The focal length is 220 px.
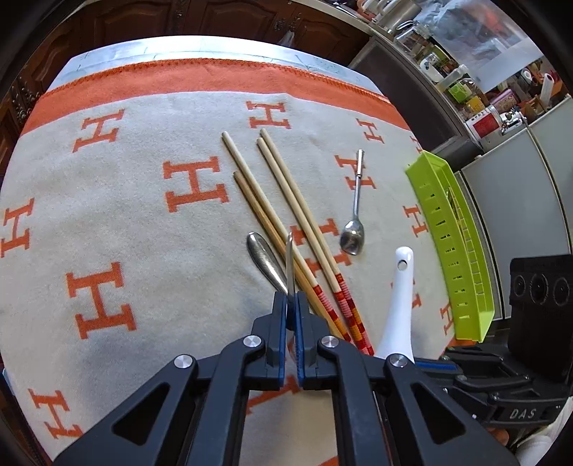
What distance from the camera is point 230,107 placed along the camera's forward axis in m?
0.189

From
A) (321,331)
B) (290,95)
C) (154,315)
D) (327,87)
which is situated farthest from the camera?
(327,87)

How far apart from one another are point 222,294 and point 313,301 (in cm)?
6.5

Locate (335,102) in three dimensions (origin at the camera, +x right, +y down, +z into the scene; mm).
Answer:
(75, -211, 276)

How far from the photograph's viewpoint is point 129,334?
10.3 cm

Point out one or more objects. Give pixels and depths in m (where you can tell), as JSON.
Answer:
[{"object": "small steel teaspoon", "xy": [354, 214], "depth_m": 0.209}, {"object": "lime green tray", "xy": [451, 244], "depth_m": 0.245}, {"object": "fork", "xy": [265, 258], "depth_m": 0.155}, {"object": "large steel spoon", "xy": [290, 265]}]

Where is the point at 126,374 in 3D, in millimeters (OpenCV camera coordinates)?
(-99, 82, 93)

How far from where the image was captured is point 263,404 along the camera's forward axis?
12.2 centimetres

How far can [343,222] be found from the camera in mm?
200

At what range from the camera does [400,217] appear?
9.70 inches

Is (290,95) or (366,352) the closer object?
(366,352)

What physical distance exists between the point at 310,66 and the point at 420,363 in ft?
1.464

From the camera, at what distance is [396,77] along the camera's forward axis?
0.591 meters

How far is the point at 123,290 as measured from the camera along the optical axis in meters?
0.109

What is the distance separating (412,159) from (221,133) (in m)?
0.326

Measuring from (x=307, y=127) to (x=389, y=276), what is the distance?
0.609ft

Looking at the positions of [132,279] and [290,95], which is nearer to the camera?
[132,279]

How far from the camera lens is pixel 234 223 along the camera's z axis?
0.508 feet
